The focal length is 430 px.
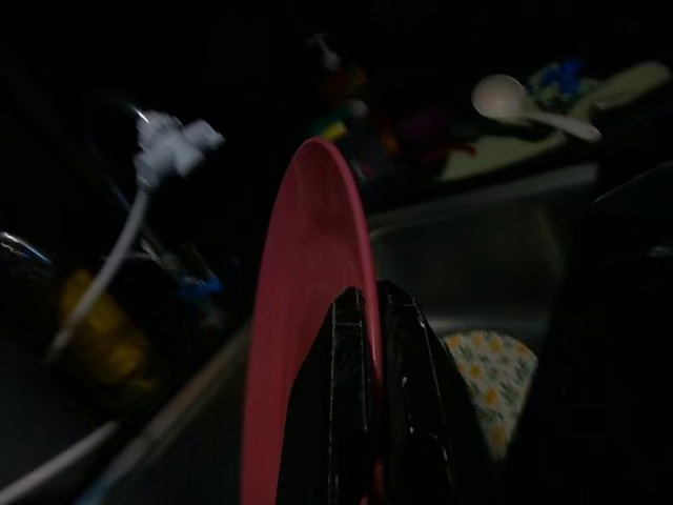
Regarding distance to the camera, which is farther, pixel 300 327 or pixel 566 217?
pixel 566 217

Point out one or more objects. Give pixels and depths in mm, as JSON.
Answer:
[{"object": "red plate", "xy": [306, 317], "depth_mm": 208}]

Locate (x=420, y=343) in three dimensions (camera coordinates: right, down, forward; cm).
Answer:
(1.5, 1.8, 8.0)

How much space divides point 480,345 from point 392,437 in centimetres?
50.6

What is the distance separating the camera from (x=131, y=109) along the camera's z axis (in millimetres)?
409

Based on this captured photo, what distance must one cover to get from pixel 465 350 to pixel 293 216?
40.5 cm

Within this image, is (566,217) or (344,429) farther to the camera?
(566,217)

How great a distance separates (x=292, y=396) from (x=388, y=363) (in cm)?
1.8

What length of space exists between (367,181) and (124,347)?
0.49m

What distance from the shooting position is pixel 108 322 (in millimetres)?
502

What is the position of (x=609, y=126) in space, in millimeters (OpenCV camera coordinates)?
(311, -141, 494)

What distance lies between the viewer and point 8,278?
444 millimetres

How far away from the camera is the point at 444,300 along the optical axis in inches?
24.96

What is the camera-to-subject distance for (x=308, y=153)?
0.18 m

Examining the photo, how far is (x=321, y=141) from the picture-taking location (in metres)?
0.16

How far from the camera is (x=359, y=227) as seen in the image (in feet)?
0.33

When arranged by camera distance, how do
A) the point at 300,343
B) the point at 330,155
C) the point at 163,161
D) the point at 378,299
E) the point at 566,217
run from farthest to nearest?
the point at 566,217 → the point at 163,161 → the point at 300,343 → the point at 330,155 → the point at 378,299

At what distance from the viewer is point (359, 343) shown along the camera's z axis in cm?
8.1
